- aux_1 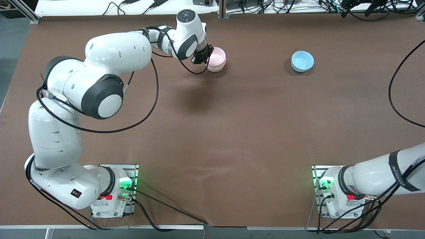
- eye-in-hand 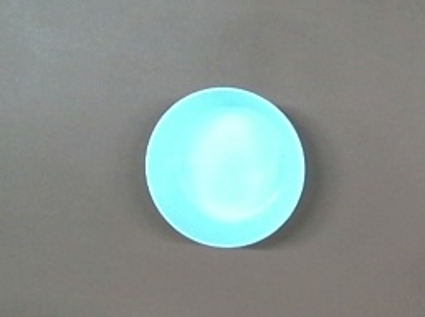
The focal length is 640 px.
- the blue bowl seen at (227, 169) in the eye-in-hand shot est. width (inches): 4.9
